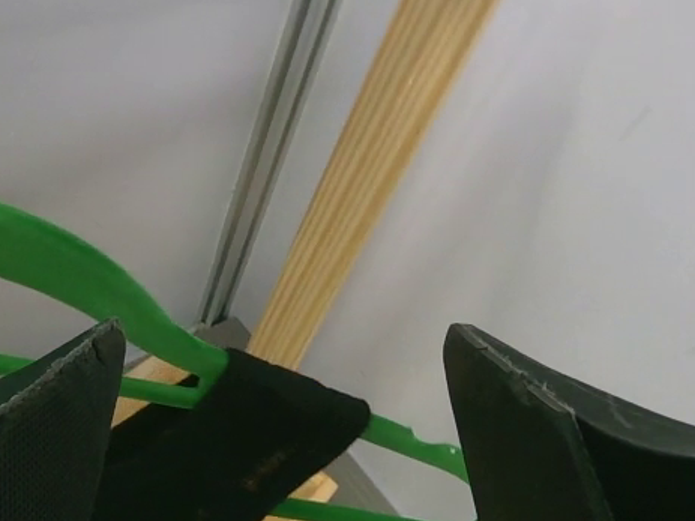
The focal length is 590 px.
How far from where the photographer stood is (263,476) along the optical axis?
0.202m

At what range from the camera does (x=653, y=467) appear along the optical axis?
68 mm

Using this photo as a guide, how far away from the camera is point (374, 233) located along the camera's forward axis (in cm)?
56.6

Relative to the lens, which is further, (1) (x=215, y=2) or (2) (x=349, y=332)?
(2) (x=349, y=332)

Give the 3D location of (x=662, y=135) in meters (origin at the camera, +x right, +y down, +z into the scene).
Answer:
(0.196, -0.078, 0.381)

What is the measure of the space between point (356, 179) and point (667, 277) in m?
0.218

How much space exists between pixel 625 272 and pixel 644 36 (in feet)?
0.506

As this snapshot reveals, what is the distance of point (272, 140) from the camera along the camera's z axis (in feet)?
1.918

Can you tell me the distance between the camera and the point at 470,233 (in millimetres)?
496

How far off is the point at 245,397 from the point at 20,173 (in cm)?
33.4

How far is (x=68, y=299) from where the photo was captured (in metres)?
0.146

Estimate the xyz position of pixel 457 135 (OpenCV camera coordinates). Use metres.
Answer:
(0.086, -0.099, 0.475)

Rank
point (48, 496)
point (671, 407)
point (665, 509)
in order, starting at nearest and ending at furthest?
point (665, 509) → point (48, 496) → point (671, 407)

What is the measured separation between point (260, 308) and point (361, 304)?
17.3 centimetres

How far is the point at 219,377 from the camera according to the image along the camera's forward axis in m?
0.174

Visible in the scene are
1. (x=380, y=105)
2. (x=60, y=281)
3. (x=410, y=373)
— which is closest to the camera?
(x=60, y=281)

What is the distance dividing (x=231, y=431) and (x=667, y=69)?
0.337m

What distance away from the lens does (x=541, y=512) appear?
0.318 ft

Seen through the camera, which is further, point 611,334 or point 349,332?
point 349,332

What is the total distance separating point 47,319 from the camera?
0.550 metres

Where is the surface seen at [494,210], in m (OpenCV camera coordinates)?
(0.115, -0.039, 0.475)

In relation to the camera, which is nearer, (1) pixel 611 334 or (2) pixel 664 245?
(2) pixel 664 245

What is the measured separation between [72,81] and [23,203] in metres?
0.110
